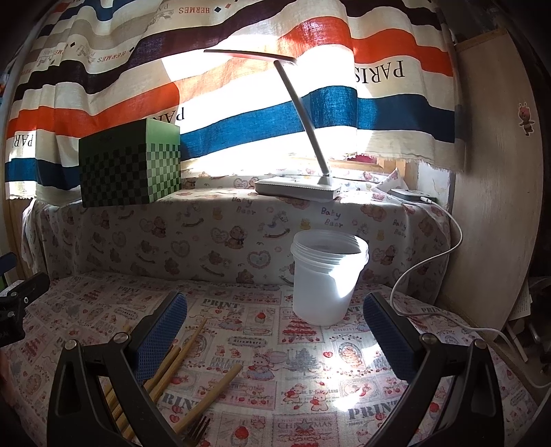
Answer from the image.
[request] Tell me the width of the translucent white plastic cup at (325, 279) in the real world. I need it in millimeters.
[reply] ~78 mm
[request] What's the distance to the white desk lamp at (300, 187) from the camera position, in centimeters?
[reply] ~30 cm
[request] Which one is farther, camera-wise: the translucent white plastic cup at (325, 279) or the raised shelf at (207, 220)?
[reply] the raised shelf
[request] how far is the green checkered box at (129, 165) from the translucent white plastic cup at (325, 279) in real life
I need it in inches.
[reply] ~12 in
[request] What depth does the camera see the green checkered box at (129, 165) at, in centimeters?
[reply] ~25 cm
